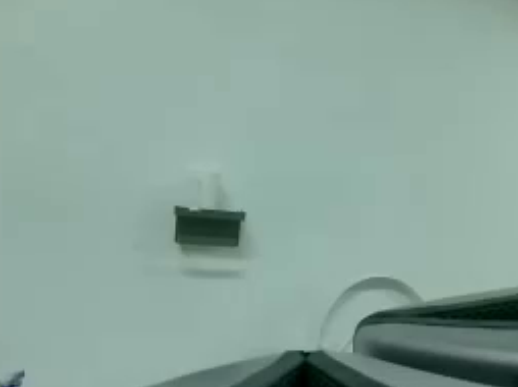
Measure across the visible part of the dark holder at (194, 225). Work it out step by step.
Actual size ≈ 16.9 cm
Edges: (176, 226), (239, 226)
Apparent size = 239 - 176 = 63 px
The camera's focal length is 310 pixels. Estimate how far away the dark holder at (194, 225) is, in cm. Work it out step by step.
Distance from the camera = focal length × actual size / apparent size = 310 × 16.9 / 63 = 83.2 cm
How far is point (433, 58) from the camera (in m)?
1.052
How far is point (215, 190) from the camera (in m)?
0.742
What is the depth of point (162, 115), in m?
0.772
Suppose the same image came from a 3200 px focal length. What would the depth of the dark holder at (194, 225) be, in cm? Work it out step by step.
Distance from the camera = focal length × actual size / apparent size = 3200 × 16.9 / 63 = 858.4 cm
